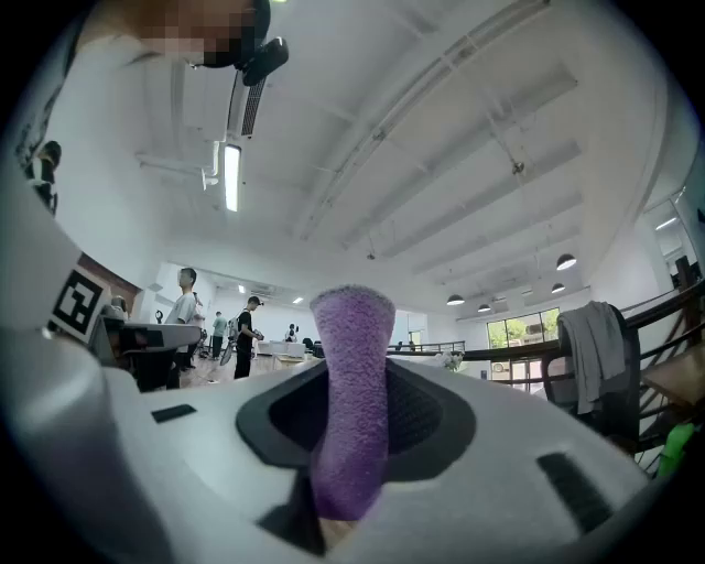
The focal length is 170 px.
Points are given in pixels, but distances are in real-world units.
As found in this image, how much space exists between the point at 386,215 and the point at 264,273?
2931 mm

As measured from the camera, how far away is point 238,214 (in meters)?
3.078

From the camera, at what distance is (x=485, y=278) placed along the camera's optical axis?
15.810 feet

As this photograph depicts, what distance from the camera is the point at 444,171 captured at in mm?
2179

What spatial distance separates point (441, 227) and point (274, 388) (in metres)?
4.245

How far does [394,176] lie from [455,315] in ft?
19.268

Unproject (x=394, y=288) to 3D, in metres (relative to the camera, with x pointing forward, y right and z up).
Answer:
(5.321, 1.334, -0.361)

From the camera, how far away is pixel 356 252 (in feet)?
15.876

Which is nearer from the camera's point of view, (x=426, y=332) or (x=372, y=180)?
(x=372, y=180)

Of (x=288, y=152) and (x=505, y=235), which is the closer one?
(x=288, y=152)

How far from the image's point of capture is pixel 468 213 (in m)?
3.015

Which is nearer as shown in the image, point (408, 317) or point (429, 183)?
point (429, 183)

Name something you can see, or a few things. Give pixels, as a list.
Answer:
- cloth (353, 331)

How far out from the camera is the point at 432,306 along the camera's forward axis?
5796mm

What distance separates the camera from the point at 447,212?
10.644 feet

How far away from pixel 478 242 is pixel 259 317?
265.50 inches

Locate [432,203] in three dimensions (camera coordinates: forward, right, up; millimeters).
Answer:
(3074, 1614, 1525)

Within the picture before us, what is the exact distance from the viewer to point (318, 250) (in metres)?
4.286
